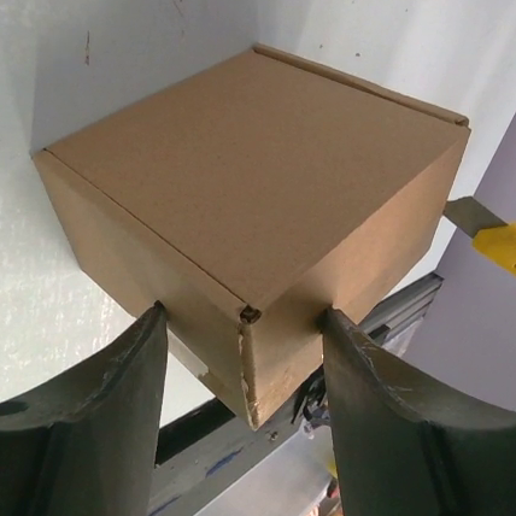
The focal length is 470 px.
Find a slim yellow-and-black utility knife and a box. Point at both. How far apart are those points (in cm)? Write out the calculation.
Slim yellow-and-black utility knife: pixel (515, 246), depth ≈ 17.3 cm
Box: pixel (268, 192), depth ≈ 13.6 cm
Difference across the image ≈ 9.4 cm
Depth difference = 17.3 − 13.6 = 3.7 cm
Distance = √(difference across the image² + depth difference²) = √(9.4² + 3.7²) = 10.1 cm
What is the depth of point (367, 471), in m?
0.085
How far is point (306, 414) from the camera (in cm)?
54.6
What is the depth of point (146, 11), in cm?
16.1
